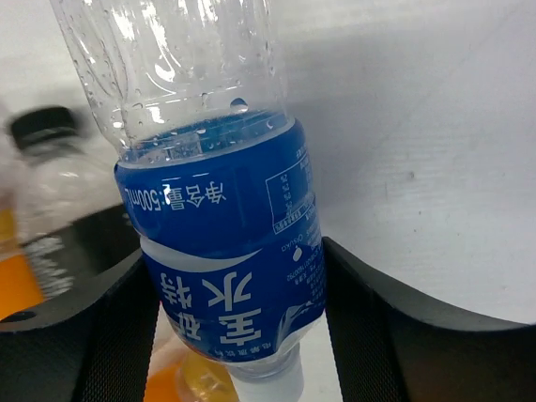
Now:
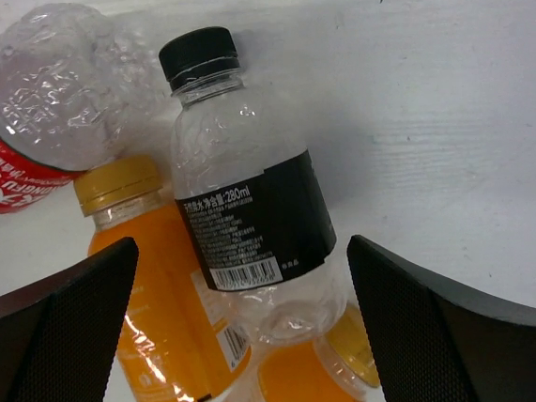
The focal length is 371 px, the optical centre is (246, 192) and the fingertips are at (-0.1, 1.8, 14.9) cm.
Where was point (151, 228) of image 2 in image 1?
[13, 268]
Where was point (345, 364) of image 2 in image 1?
[197, 397]
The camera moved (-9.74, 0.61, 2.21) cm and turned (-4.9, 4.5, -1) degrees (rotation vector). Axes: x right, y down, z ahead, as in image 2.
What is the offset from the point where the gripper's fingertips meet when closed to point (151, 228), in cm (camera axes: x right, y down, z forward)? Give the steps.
In image 1: (13, 268)
Lens distortion: small
Without the rotation = (13, 268) rotated by (4.9, -4.5, 1) degrees = (-27, 234)
Disparity in x = -27 - 151 = -178 px
Pixels from centre = -27 - 246 = -273 px
Depth = (focal length * move right - pixels from centre * move ahead) / disparity = (371 * (-9.74) - (-273) * 2.21) / (-178) = (-3613.54 - (-603.33)) / (-178) = -3010.21 / (-178) = 16.9 cm
Right of the camera = (x - centre x) * depth / focal length = (151 - 246) * 16.9 / 371 = -4.3 cm
Down from the camera = (y - centre y) * depth / focal length = (228 - 192) * 16.9 / 371 = 1.6 cm
From the fingertips = (right, down, depth) - fingertips = (-4.3, 1.6, 16.9) - (-0.1, 1.8, 14.9) = (-4.2, -0.2, 2.0) cm
Between the fingers? maybe
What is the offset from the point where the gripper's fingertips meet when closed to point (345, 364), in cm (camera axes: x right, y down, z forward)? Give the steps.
In image 1: (197, 397)
Lens distortion: small
Without the rotation = (197, 397) rotated by (4.9, -4.5, 1) degrees = (166, 359)
Disparity in x = 166 - 345 = -179 px
Pixels from centre = 166 - 246 = -80 px
Depth = (focal length * move right - pixels from centre * move ahead) / disparity = (371 * (-9.74) - (-80) * 2.21) / (-179) = (-3613.54 - (-176.8)) / (-179) = -3436.74 / (-179) = 19.2 cm
Right of the camera = (x - centre x) * depth / focal length = (345 - 246) * 19.2 / 371 = 5.1 cm
Down from the camera = (y - centre y) * depth / focal length = (364 - 192) * 19.2 / 371 = 8.9 cm
From the fingertips = (right, down, depth) - fingertips = (5.1, 8.9, 19.2) - (-0.1, 1.8, 14.9) = (5.2, 7.1, 4.3) cm
Between the fingers? no
